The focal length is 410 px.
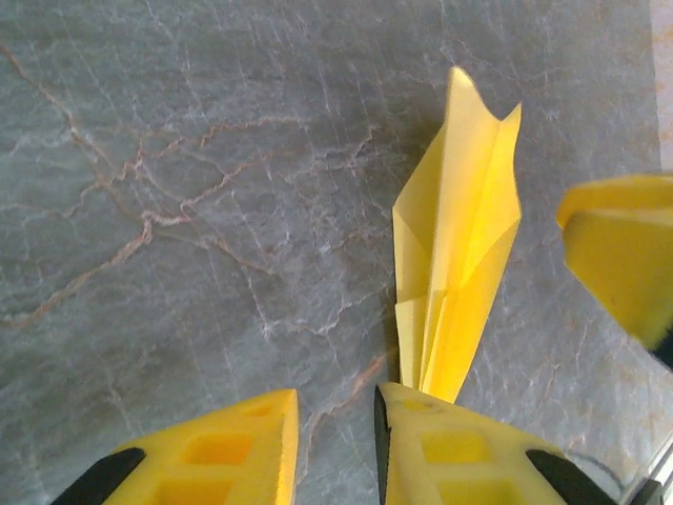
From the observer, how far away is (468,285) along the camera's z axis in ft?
0.706

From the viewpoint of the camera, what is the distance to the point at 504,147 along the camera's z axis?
0.794 ft

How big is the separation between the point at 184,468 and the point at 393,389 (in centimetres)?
4.3

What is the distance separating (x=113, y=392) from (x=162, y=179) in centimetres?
6.3

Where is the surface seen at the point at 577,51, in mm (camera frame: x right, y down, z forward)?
(220, -181, 365)

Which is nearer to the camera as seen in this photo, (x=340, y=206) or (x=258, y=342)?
(x=258, y=342)

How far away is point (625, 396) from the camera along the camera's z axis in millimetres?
402

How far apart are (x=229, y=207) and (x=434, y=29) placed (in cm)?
16.2

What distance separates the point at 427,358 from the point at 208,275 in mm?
112

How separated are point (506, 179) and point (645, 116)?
16.16 inches

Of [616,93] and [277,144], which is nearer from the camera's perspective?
[277,144]

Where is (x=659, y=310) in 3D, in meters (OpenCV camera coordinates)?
(0.084, 0.015, 0.105)

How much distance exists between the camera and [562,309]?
312mm

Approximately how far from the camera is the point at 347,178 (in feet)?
0.575

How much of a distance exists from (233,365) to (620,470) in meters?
0.422

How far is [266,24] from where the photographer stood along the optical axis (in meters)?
0.152

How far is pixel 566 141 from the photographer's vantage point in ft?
1.101

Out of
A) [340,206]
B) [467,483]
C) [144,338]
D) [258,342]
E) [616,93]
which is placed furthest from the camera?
[616,93]

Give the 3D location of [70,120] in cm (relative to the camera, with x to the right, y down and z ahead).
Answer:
(-7.0, -3.6, 11.0)

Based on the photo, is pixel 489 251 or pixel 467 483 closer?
pixel 467 483

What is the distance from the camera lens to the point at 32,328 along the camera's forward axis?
103 mm

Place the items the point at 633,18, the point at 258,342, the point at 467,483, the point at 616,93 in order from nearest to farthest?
the point at 467,483 < the point at 258,342 < the point at 616,93 < the point at 633,18

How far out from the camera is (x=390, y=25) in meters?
0.199
